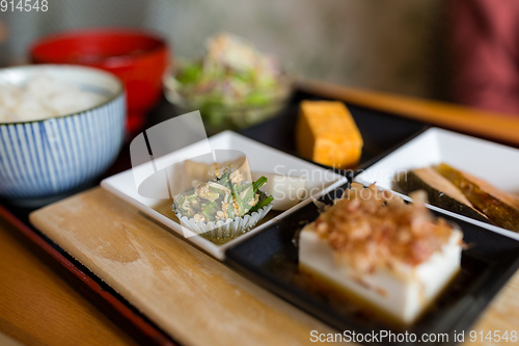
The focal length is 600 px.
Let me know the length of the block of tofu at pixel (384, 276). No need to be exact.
It's 3 inches long.
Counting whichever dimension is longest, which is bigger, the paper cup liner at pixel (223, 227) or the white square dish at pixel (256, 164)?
The white square dish is physically larger.
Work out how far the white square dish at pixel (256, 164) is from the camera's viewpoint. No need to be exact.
Roughly 15 inches.
